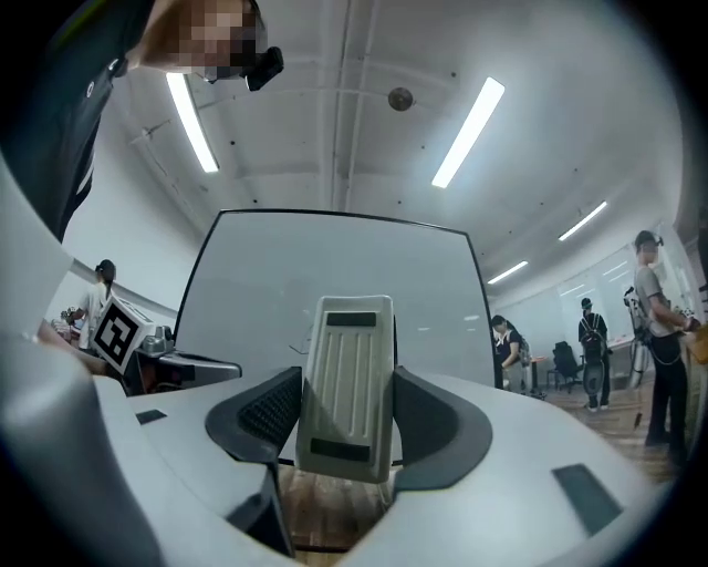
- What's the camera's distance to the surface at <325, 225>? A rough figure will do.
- Estimated at 0.66 metres.
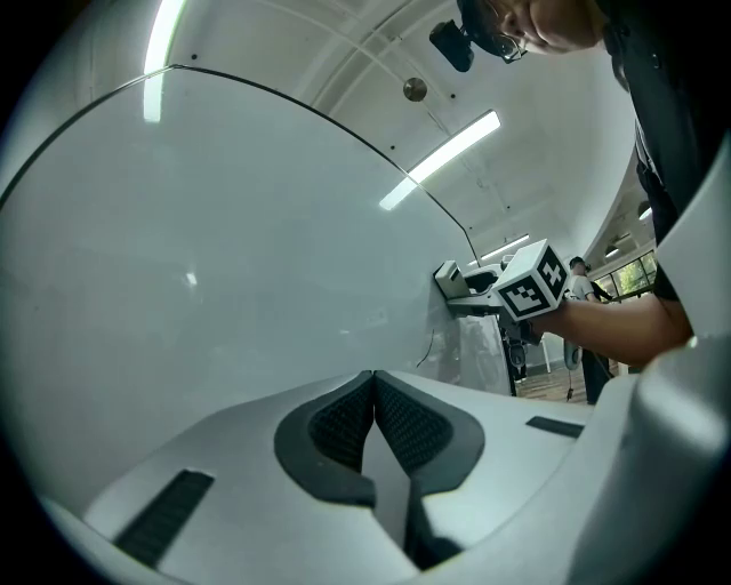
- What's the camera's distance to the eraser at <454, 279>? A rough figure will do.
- Estimated at 0.31 metres.
